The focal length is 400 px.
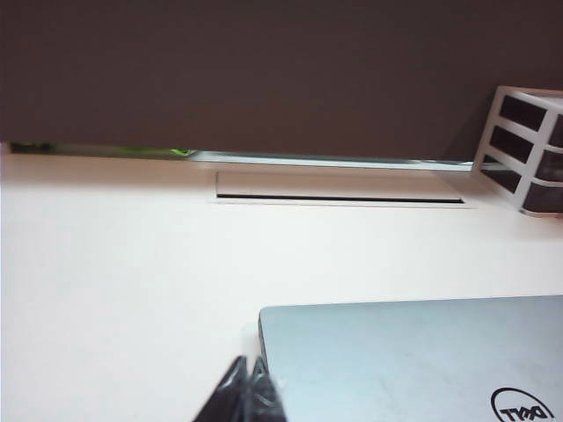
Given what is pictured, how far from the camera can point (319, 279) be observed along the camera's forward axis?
39.9 centimetres

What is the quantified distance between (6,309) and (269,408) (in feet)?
1.082

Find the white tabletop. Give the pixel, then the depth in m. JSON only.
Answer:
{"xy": [115, 265], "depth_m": 0.385}

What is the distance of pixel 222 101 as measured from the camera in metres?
0.607

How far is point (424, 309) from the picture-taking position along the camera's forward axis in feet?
1.116

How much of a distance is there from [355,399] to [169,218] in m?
0.308

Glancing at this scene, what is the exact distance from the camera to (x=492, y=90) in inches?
25.74

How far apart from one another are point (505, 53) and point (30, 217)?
2.289 feet

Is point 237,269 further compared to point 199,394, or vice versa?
point 237,269

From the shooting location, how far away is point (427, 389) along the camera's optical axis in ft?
0.875

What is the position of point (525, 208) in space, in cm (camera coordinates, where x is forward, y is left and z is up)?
(59.1, -34.8, 0.5)

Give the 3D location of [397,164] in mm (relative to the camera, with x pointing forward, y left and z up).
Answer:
(727, -197, 86)

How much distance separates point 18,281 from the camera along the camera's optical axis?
35.0cm

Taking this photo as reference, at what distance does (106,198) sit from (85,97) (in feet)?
0.579

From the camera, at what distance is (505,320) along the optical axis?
33.9 centimetres

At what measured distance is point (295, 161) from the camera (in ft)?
2.265

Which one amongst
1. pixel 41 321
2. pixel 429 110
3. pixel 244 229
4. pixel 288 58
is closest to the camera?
pixel 41 321

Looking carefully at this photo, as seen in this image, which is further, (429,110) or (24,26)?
(429,110)
